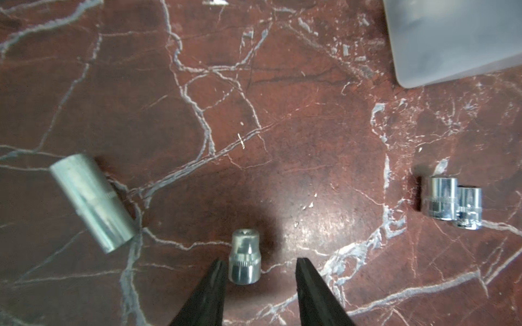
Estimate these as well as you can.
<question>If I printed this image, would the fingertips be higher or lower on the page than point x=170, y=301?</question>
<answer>The fingertips are higher in the image.</answer>
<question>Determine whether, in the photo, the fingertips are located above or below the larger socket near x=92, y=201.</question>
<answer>In the photo, the fingertips are below the larger socket near x=92, y=201.</answer>
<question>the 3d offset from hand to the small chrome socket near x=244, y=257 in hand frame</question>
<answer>The move is 0.9 centimeters to the left, 0.0 centimeters up and 0.4 centimeters forward.</answer>
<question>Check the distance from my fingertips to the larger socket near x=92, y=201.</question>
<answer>8.9 centimeters.</answer>
